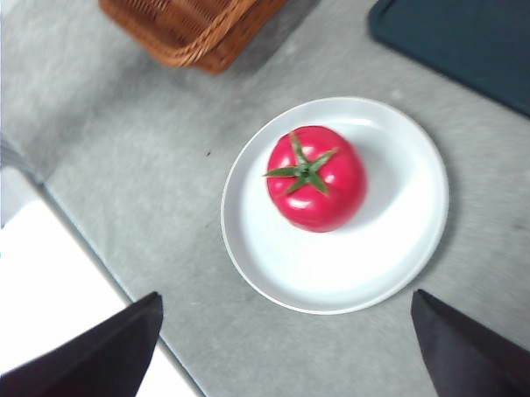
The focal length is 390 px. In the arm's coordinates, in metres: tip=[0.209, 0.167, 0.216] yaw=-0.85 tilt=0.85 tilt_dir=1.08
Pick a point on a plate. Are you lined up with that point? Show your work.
Plate: at (343, 270)
Going straight down, the gripper lands at: (383, 348)
Error right in the picture ≈ -0.024 m
Error up in the picture ≈ 0.057 m
Picture right, in the arm's axes = (cos(yaw), sin(yaw)) = (cos(-0.85), sin(-0.85)) = (0.660, -0.751)
Picture up, in the arm's axes = (-sin(yaw), cos(yaw)) = (0.751, 0.660)
Move = error right * picture right + error up * picture up = -0.024 * (0.660, -0.751) + 0.057 * (0.751, 0.660) = (0.027, 0.056) m
Target = tip + move = (0.209, 0.167) + (0.027, 0.056) = (0.236, 0.223) m
Distance to move = sqrt(0.027^2 + 0.056^2) = 0.062 m
Lined up (within 0.02 m)? 0.062 >= 0.02, so no
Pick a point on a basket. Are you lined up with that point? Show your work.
Basket: at (176, 21)
Going straight down, the gripper lands at: (383, 348)
Error right in the picture ≈ -0.204 m
Error up in the picture ≈ 0.367 m
Picture right, in the arm's axes = (cos(yaw), sin(yaw)) = (cos(-0.85), sin(-0.85)) = (0.660, -0.751)
Picture up, in the arm's axes = (-sin(yaw), cos(yaw)) = (0.751, 0.660)
Move = error right * picture right + error up * picture up = -0.204 * (0.660, -0.751) + 0.367 * (0.751, 0.660) = (0.141, 0.395) m
Target = tip + move = (0.209, 0.167) + (0.141, 0.395) = (0.350, 0.562) m
Distance to move = sqrt(0.141^2 + 0.395^2) = 0.419 m
Lined up (within 0.02 m)? 0.419 >= 0.02, so no
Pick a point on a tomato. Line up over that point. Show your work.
Tomato: at (316, 175)
Going straight down, the gripper lands at: (383, 348)
Error right in the picture ≈ -0.026 m
Error up in the picture ≈ 0.110 m
Picture right, in the arm's axes = (cos(yaw), sin(yaw)) = (cos(-0.85), sin(-0.85)) = (0.660, -0.751)
Picture up, in the arm's axes = (-sin(yaw), cos(yaw)) = (0.751, 0.660)
Move = error right * picture right + error up * picture up = -0.026 * (0.660, -0.751) + 0.110 * (0.751, 0.660) = (0.065, 0.092) m
Target = tip + move = (0.209, 0.167) + (0.065, 0.092) = (0.274, 0.259) m
Distance to move = sqrt(0.065^2 + 0.092^2) = 0.113 m
Lined up to begin with (within 0.02 m)? 0.113 >= 0.02, so no
